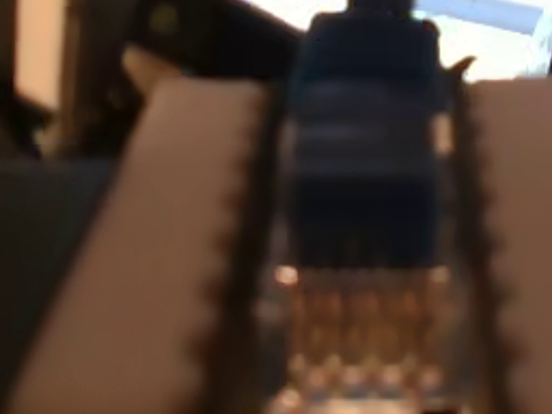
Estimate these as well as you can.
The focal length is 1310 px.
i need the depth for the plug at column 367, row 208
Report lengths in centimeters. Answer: It's about 10 centimeters away.
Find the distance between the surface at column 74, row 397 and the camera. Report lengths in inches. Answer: It's about 3 inches away.
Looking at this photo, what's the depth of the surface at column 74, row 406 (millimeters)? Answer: 77 millimeters, roughly.
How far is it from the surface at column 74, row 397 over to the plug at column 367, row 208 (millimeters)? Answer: Approximately 34 millimeters.
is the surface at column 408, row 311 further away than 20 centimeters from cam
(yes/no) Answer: no
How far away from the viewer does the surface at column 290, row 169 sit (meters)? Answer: It's 0.11 meters away.
